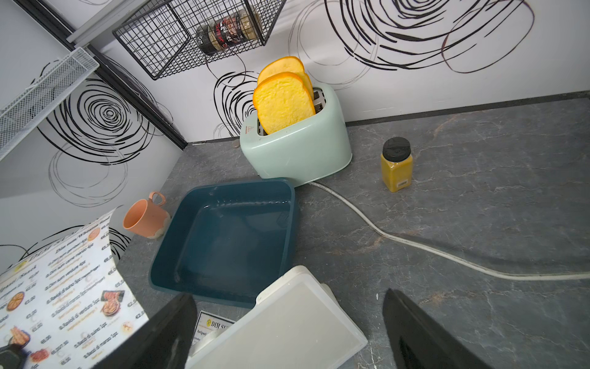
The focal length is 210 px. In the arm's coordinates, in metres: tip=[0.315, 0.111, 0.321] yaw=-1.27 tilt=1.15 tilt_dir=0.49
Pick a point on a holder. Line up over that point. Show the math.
Holder: at (287, 320)
Spot straight below the gripper: (363, 337)
Offset right in the image ~ -0.062 m
Offset up in the image ~ 0.009 m
Image right, in the arm's axes = (cos(yaw), sin(yaw)) = (cos(-1.27), sin(-1.27)) = (0.296, -0.955)
Image up, in the arm's axes = (-sin(yaw), cos(yaw)) = (0.955, 0.296)
Move = offset right * image right + offset up * image up = -0.062 * (0.296, -0.955) + 0.009 * (0.955, 0.296) = (-0.010, 0.062) m
Goal = tip + move = (0.315, 0.111) + (-0.010, 0.062) = (0.305, 0.173) m
Distance to move = sqrt((-0.010)**2 + 0.062**2) = 0.063 m
Lined up already (within 0.02 m)? 0.063 >= 0.02, so no
